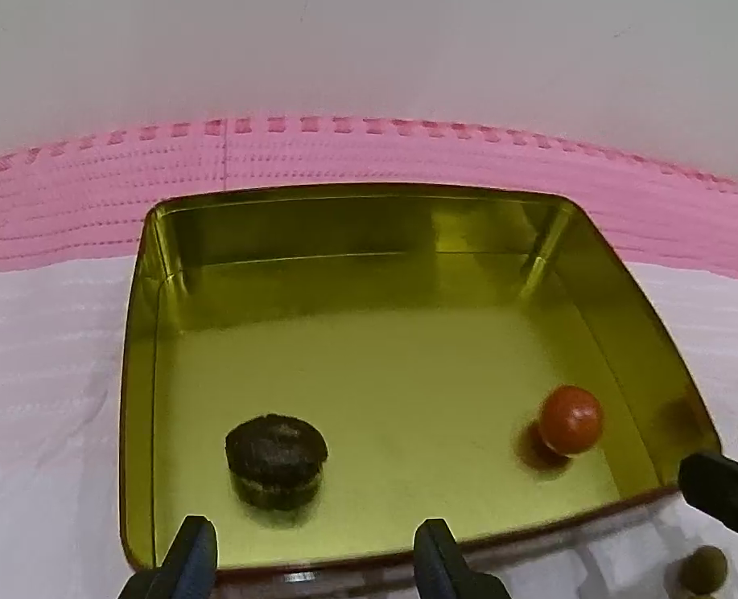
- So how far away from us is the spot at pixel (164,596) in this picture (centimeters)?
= 7.1
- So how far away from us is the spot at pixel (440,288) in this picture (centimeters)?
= 27.1
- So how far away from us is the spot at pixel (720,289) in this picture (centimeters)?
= 33.7
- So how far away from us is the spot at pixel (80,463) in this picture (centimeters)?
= 17.2
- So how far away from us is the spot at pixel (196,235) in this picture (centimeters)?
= 23.5
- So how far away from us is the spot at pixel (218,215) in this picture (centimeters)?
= 23.1
